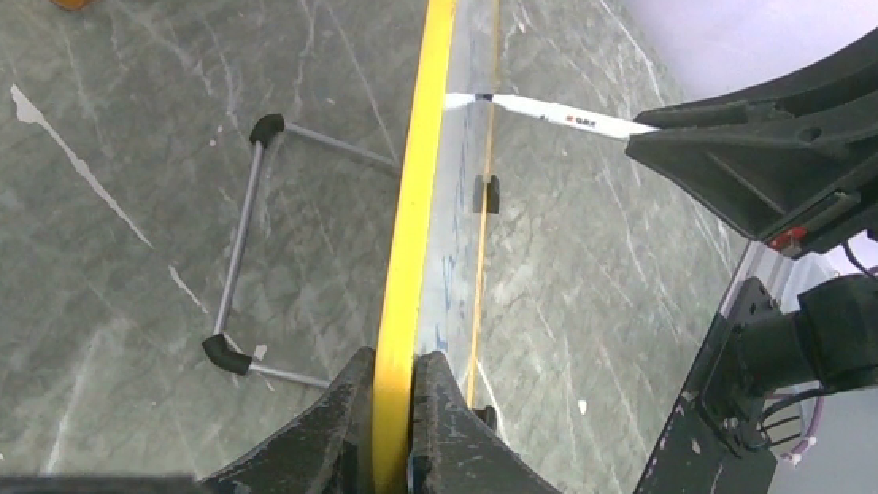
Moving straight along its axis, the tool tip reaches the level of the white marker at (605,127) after 19 cm.
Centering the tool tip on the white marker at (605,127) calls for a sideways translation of 9 cm right.
